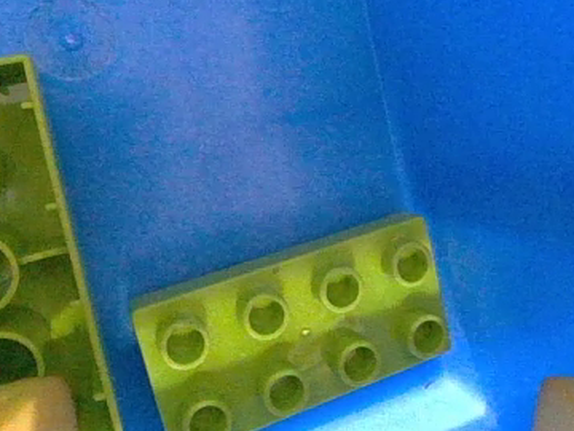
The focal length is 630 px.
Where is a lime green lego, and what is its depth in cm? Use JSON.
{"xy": [267, 339], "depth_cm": 12.2}
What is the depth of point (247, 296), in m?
0.12
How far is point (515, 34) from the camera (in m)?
0.10
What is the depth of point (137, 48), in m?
0.12
